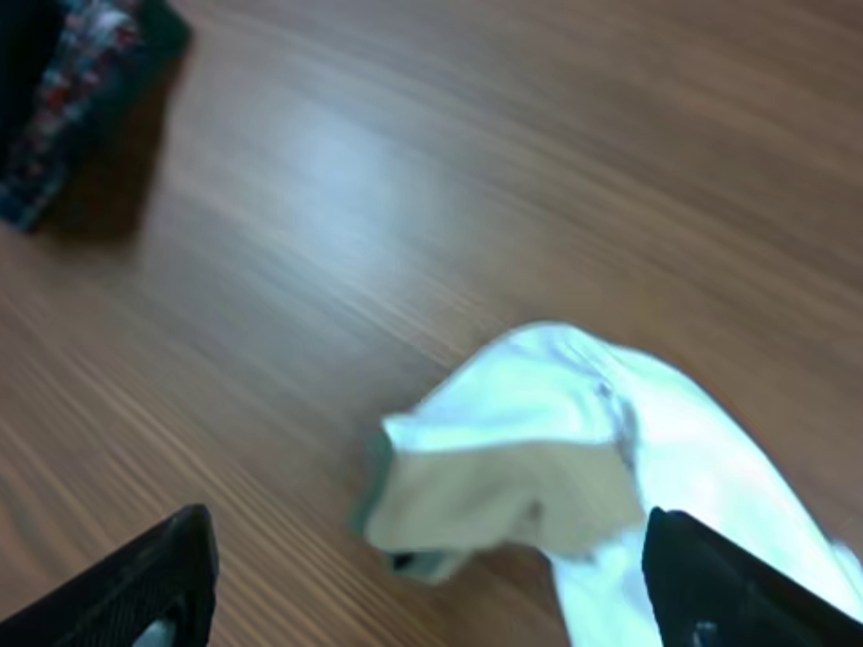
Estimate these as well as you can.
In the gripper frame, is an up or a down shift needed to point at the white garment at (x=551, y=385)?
down
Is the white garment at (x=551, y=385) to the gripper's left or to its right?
right
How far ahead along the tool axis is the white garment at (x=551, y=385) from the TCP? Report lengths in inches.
7.5
